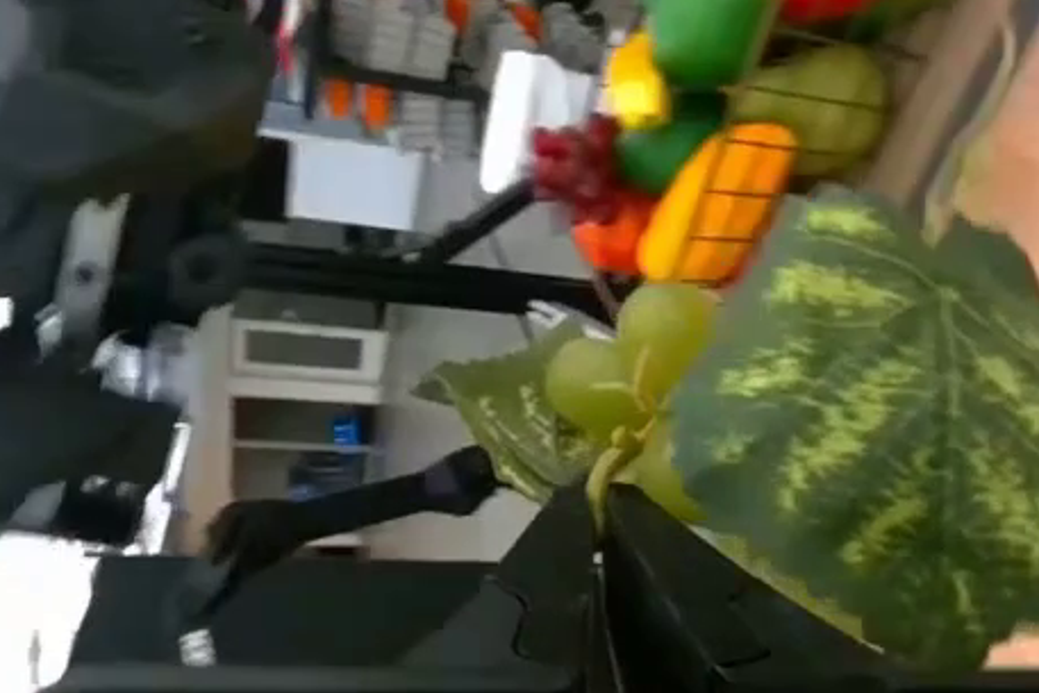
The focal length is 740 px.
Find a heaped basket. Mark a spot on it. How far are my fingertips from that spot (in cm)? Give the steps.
Where the fingertips would meet: at (589, 514), depth ≈ 10.9 cm
Heaped basket: at (867, 76), depth ≈ 41.5 cm
Ahead = object depth - fingertip depth = 41.5 - 10.9 = 30.6 cm
Right of the fingertips ≈ 18.8 cm
Down from the fingertips ≈ -19.6 cm
Total distance = √(ahead² + right² + down²) = √(30.6² + 18.8² + (-19.6)²) = 40.9 cm
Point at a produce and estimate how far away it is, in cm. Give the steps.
Location: (821, 92)
Edges: (780, 64), (870, 148)
Span in pixels = √((870 - 780)² + (148 - 64)²) = 123 px
Physical span ≈ 7.4 cm
Depth = focal length · physical span / span in pixels = 740 · 7.4 / 123 = 44.5 cm
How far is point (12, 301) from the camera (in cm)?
19.0
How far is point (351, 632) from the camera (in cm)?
224.3
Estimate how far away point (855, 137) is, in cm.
42.4
